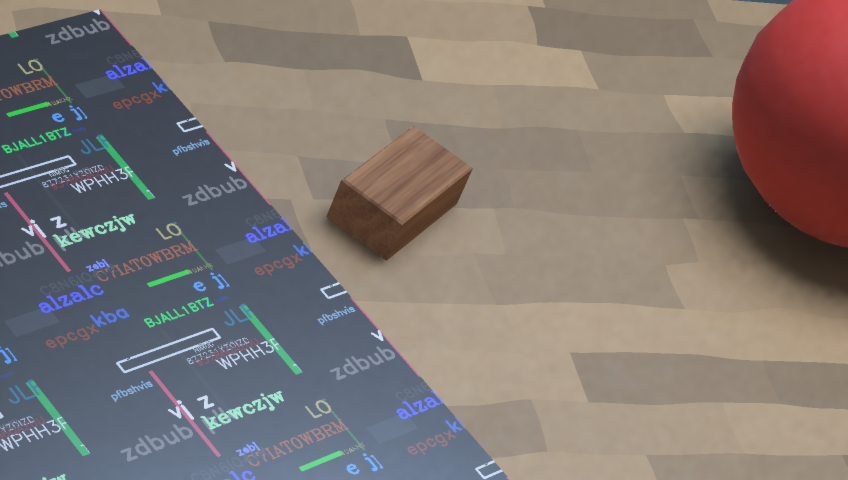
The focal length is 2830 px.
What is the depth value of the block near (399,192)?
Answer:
0.776 metres
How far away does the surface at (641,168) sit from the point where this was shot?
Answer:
0.843 metres
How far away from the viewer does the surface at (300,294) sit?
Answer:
0.715 metres
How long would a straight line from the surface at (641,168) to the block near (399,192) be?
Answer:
0.098 metres
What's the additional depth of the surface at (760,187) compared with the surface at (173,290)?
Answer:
0.125 metres
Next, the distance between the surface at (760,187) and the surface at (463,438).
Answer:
0.170 metres
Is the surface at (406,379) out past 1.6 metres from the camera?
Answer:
no
